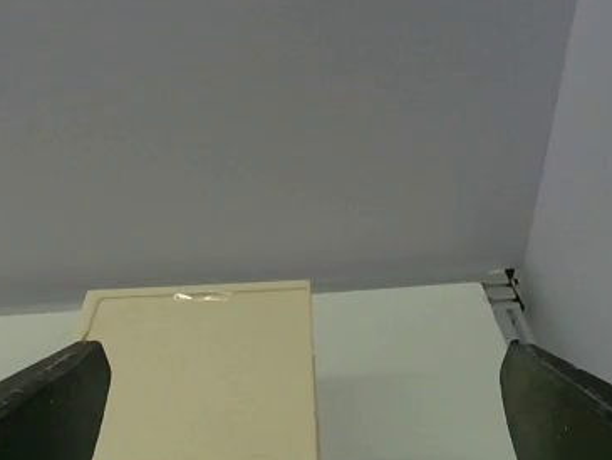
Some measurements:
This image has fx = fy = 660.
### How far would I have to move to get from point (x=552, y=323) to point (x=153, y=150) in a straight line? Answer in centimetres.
approximately 50.0 cm

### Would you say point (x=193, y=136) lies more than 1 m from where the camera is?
nope

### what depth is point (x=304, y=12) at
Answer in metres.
approximately 0.658 m

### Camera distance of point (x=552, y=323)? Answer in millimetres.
approximately 769 mm

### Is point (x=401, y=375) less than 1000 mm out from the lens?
yep

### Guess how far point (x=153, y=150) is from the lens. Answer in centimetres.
approximately 74.0 cm

